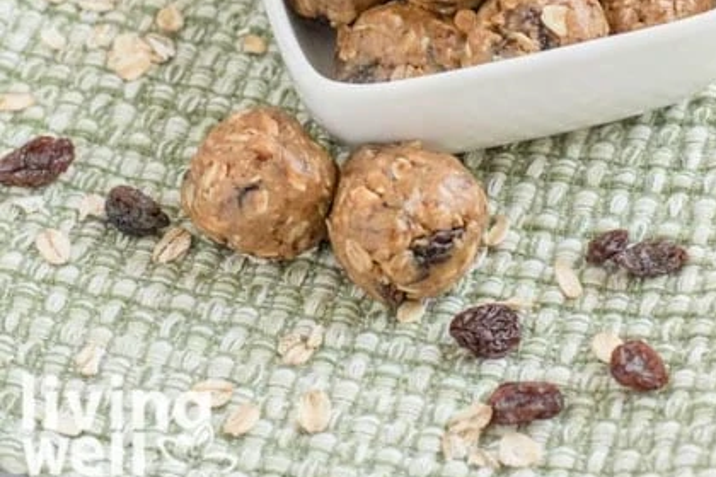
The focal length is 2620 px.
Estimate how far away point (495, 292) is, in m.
0.53
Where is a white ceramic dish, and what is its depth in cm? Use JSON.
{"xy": [546, 74], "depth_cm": 51.7}
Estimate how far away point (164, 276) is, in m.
0.53
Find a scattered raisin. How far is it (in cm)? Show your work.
Location: (486, 329)
Opposite edges: (449, 329), (520, 331)
Span in pixels = √((520 - 449)² + (331 - 329)²) = 71 px
True span ≈ 1.4 cm
Depth = focal length × true span / span in pixels = 2620 × 1.4 / 71 = 51.7 cm
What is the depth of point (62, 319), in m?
0.52
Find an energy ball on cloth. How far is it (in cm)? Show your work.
Location: (406, 222)
Opposite edges: (406, 142), (406, 298)
Span in pixels = 298 - 142 = 156 px
True span ≈ 3.0 cm
Depth = focal length × true span / span in pixels = 2620 × 3.0 / 156 = 50.4 cm
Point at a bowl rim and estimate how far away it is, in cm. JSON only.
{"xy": [498, 65], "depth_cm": 51.3}
